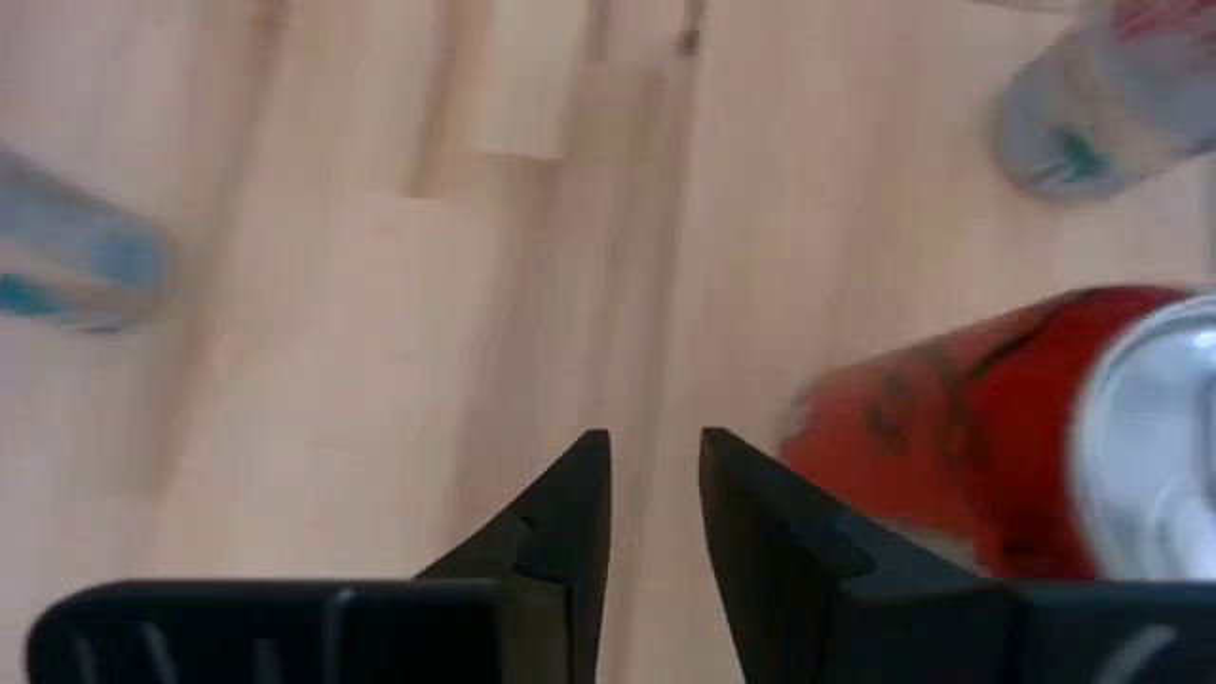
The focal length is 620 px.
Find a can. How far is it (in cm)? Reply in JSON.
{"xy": [86, 255], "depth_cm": 21.6}
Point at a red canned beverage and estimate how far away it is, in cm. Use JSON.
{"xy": [1015, 437], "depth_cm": 9.5}
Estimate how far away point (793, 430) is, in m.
0.204
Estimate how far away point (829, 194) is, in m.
0.227
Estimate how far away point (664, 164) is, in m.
0.275
